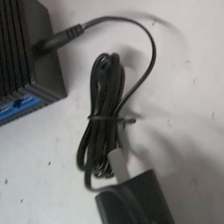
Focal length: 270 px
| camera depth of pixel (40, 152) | 17.5 cm |
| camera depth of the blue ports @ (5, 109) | 17.6 cm |
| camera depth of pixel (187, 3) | 15.9 cm |
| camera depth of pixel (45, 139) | 17.6 cm |
